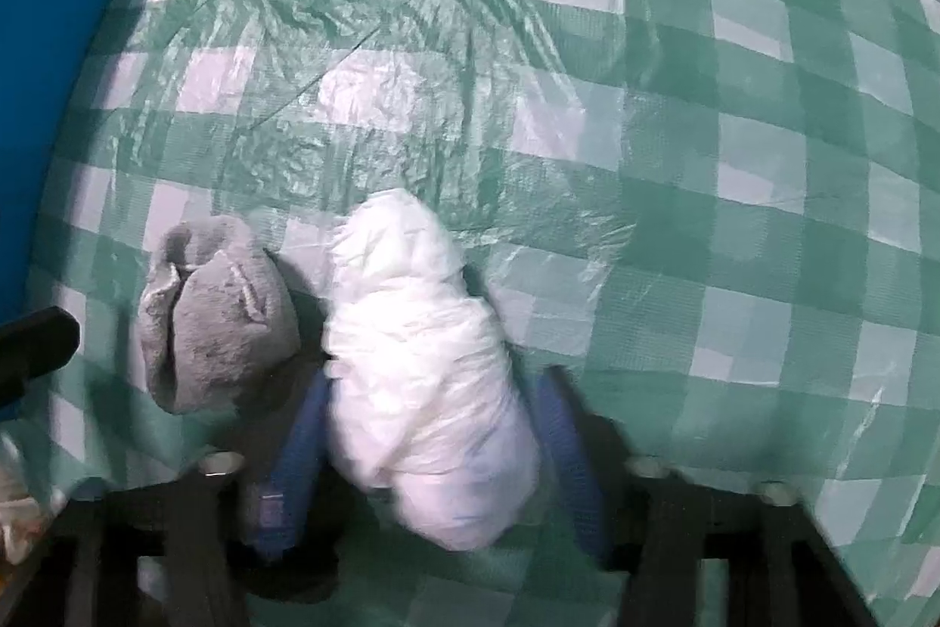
Edge to edge, how wide is the white plastic bag at 429,420? Answer in mm. A rough figure will do. Just the number.
=> 43
Camera-to-white plastic bag at 429,420 range? Answer in mm. A rough figure will do. Just the number.
=> 101
Distance of the white plastic bag at 429,420 relative to the grey sock at 215,311? Answer in mm. A rough figure will do. Just the number.
=> 61
